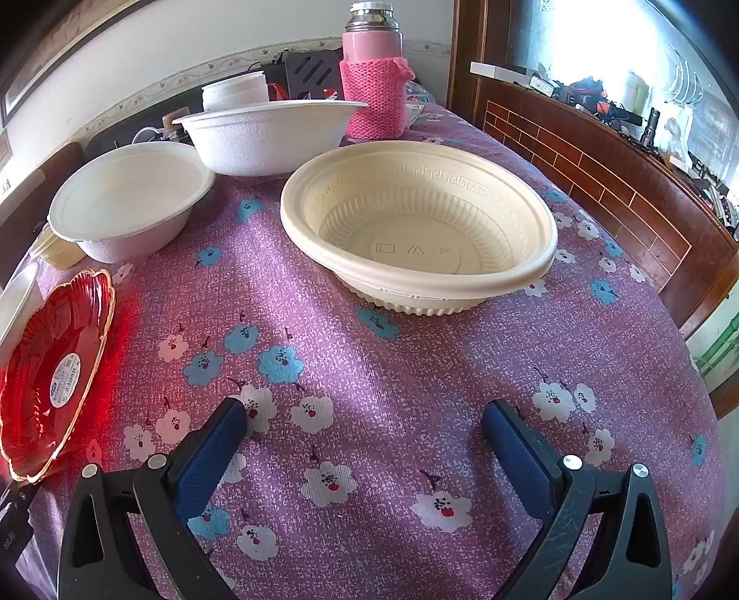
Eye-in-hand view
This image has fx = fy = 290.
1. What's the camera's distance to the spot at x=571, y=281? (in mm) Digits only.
157
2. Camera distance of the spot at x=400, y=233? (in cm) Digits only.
15.9
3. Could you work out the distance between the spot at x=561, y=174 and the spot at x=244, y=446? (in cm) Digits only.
99.7
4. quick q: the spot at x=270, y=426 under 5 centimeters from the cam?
no
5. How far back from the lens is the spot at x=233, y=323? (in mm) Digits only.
135
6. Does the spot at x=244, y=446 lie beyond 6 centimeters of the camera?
yes
